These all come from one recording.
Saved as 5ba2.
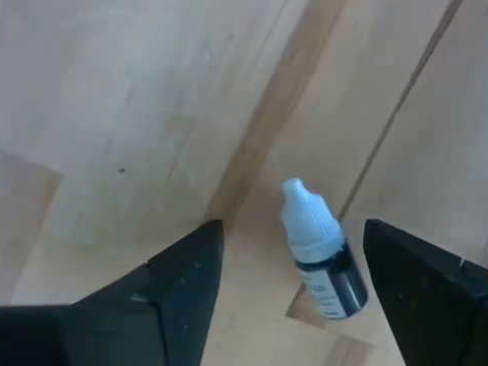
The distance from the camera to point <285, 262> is 5 inches.
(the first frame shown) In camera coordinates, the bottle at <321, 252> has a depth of 4 inches.
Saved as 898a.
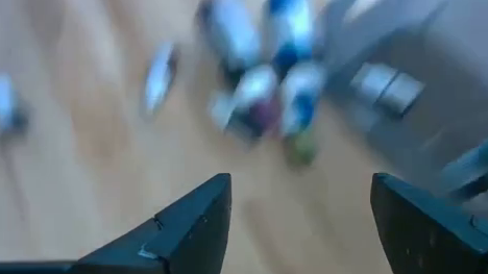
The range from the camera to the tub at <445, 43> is 11 inches.
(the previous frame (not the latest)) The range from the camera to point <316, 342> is 5 inches.
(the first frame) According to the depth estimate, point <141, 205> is 4 inches from the camera.
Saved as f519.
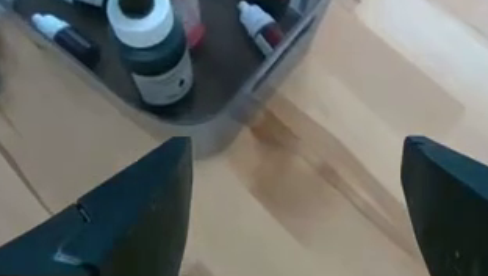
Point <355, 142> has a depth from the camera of 12 inches.
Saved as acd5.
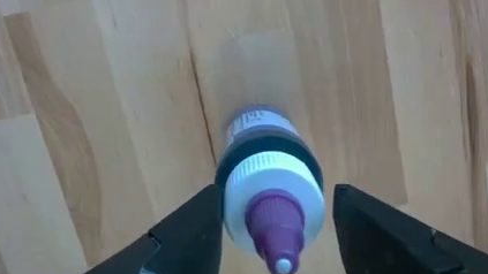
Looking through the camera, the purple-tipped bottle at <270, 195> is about 4 inches away.
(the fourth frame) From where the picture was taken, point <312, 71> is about 7 inches away.
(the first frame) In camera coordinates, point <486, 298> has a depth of 2 inches.
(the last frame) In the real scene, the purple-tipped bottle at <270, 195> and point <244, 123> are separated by 3 inches, point to point.
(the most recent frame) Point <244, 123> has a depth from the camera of 6 inches.
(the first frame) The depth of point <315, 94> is 4 inches.
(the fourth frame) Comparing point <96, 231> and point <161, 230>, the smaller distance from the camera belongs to point <161, 230>.
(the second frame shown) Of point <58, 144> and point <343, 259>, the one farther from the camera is point <58, 144>.
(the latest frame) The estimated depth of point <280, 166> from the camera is 4 inches.
